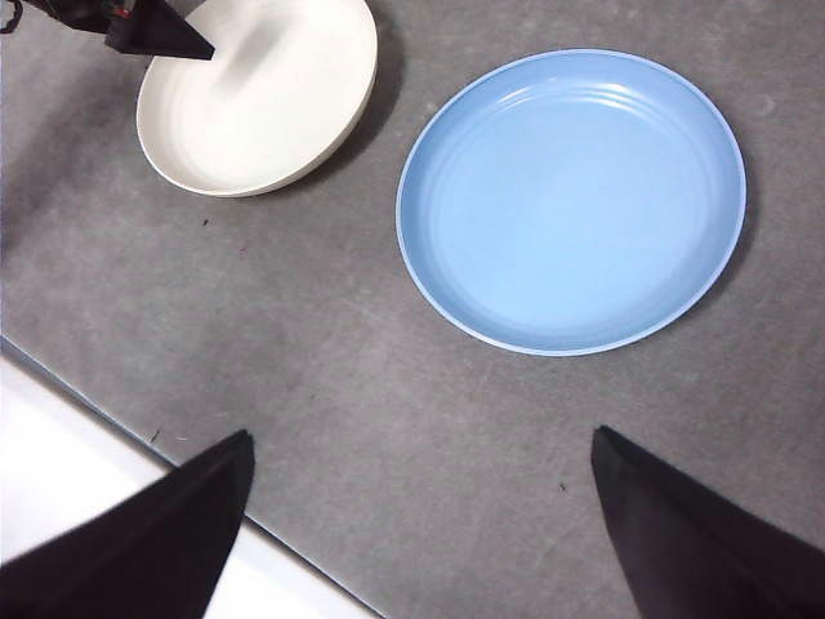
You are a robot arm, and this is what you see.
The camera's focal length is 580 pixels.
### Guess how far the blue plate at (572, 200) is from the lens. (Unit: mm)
365 mm.

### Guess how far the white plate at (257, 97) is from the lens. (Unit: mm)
456 mm.

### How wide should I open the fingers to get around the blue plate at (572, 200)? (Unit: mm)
200 mm.

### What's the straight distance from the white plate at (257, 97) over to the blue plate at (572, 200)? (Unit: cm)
26.0 cm.

